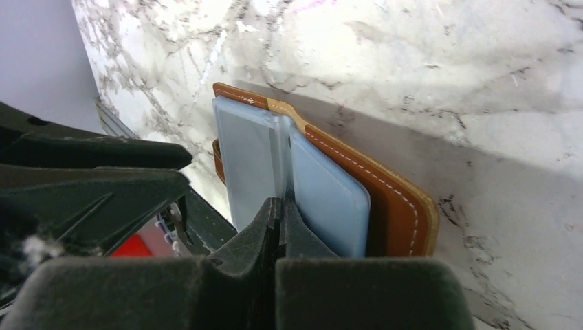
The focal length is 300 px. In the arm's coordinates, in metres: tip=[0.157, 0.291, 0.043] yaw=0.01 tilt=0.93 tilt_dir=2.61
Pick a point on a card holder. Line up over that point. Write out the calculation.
Card holder: at (276, 166)
Where the gripper would land: (324, 184)
Error right in the image ≈ -0.004 m
Error up in the image ≈ 0.020 m
Image right, in the arm's axes = (cos(yaw), sin(yaw)) = (cos(0.01), sin(0.01)) = (1.000, 0.010)
Image up, in the arm's axes = (-sin(yaw), cos(yaw)) = (-0.010, 1.000)
Move = error right * image right + error up * image up = -0.004 * (1.000, 0.010) + 0.020 * (-0.010, 1.000) = (-0.004, 0.020) m
New position = tip + move = (0.157, 0.291) + (-0.004, 0.020) = (0.153, 0.311) m
Length of the move = sqrt((-0.004)^2 + 0.020^2) = 0.02040 m
Lined up before the move (within 0.02 m)? 0.02040 >= 0.02, so no
